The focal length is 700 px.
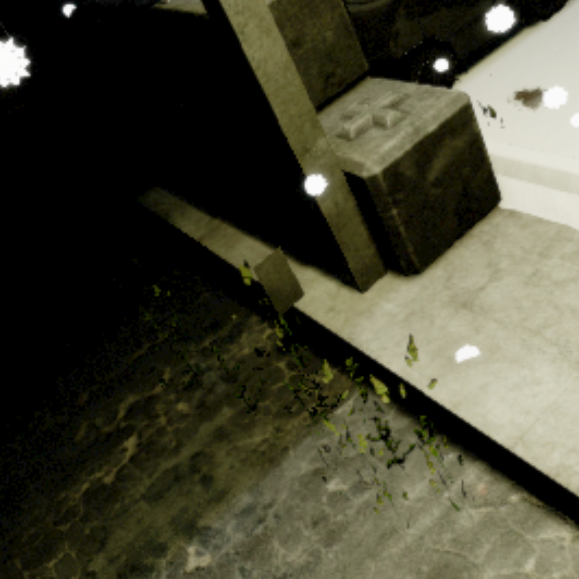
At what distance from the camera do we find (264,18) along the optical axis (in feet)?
12.6

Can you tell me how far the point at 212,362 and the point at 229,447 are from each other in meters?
1.04

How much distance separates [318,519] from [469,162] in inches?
97.1

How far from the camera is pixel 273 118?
4154 mm

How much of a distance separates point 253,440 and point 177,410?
0.92m

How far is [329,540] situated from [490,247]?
7.00 feet

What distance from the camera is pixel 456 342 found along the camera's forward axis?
14.0 feet

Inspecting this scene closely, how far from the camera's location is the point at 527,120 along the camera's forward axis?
5483 millimetres

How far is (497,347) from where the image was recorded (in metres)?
4.11

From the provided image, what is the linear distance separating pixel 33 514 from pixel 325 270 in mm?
2839

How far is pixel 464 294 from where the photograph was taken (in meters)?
4.53

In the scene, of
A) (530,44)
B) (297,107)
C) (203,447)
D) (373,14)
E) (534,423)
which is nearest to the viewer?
(534,423)

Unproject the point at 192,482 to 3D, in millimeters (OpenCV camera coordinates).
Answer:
(-654, 1275, 4993)

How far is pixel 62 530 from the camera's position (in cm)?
524

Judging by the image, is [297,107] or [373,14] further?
[373,14]

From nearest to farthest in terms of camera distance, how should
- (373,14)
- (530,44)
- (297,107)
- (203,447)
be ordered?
(297,107) < (203,447) < (373,14) < (530,44)

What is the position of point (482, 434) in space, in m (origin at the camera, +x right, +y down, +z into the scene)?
(1.01, 0.73, 3.78)

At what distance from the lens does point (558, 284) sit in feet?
14.0

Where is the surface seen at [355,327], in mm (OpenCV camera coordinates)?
(449, 229, 4734)

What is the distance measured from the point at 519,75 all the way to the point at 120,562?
5.01 meters

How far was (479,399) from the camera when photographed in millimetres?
3902

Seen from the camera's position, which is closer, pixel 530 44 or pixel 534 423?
pixel 534 423
